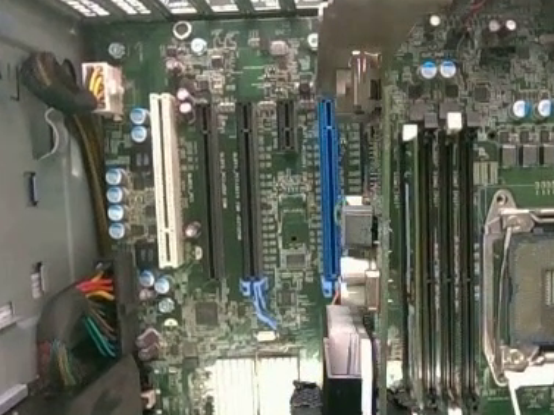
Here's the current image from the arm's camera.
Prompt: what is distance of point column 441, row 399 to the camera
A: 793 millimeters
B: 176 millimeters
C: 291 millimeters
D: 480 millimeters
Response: C

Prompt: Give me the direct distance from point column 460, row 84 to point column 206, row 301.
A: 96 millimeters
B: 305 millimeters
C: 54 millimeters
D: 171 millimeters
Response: D

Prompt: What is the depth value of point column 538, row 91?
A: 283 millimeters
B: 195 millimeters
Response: A

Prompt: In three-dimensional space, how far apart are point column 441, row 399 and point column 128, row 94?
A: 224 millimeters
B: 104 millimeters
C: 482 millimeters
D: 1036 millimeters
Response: A

